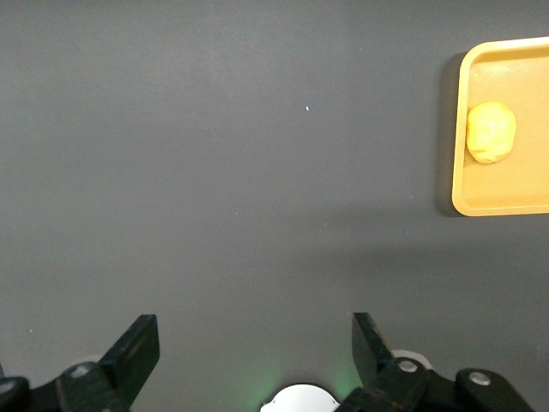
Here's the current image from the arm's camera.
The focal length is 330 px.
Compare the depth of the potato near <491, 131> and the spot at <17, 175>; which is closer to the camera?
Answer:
The potato near <491, 131>
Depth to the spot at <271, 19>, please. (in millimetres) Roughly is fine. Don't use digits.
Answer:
Five hundred fifteen millimetres
